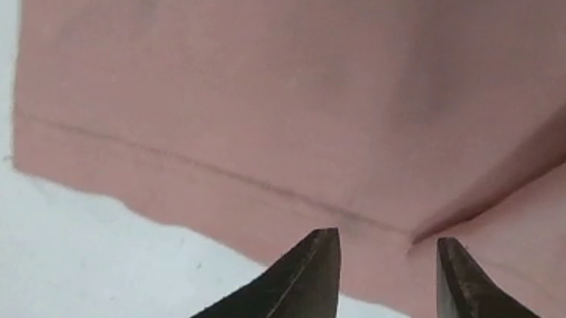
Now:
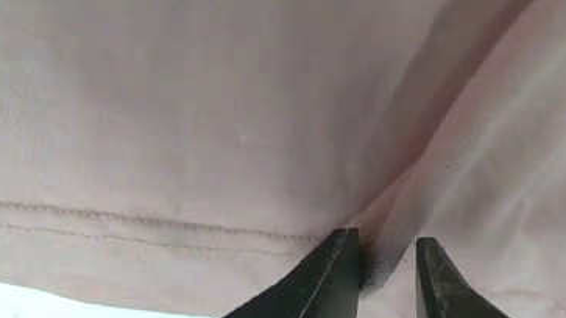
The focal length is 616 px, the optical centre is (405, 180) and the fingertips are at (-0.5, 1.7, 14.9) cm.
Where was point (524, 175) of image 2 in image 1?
out of view
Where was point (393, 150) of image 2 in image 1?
[506, 186]
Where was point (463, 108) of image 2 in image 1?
out of view
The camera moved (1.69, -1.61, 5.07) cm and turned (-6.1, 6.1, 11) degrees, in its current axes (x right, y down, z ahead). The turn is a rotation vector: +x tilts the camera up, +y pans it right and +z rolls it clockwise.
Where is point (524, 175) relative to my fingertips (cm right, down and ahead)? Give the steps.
Match in image 1: out of view, so can't triangulate
Estimated depth: about 14.6 cm
Right of the camera = (x - centre x) * depth / focal length = (524 - 405) * 14.6 / 616 = 2.8 cm
Down from the camera = (y - centre y) * depth / focal length = (175 - 180) * 14.6 / 616 = -0.1 cm
From the fingertips = (right, down, depth) - fingertips = (2.8, -0.1, 14.6) - (-0.5, 1.7, 14.9) = (3.3, -1.8, -0.3) cm
Between the fingers? maybe
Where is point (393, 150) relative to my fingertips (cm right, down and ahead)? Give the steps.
Match in image 1: (506, 186)
Lens distortion: small
Corrected for the turn = (506, 186) rotated by (6.1, -6.1, -11) degrees = (433, 108)
Shift in y = 108 - 150 = -42 px
Pixels from centre = 108 - 180 = -72 px
Depth = (focal length * move down - pixels from centre * move ahead) / shift = (616 * (-1.61) - (-72) * 5.07) / (-42) = (-991.76 - (-365.04)) / (-42) = -626.72 / (-42) = 14.9 cm
Right of the camera = (x - centre x) * depth / focal length = (393 - 405) * 14.9 / 616 = -0.3 cm
Down from the camera = (y - centre y) * depth / focal length = (150 - 180) * 14.9 / 616 = -0.7 cm
From the fingertips = (right, down, depth) - fingertips = (-0.3, -0.7, 14.9) - (-0.5, 1.7, 14.9) = (0.2, -2.4, 0.0) cm
Between the fingers? no
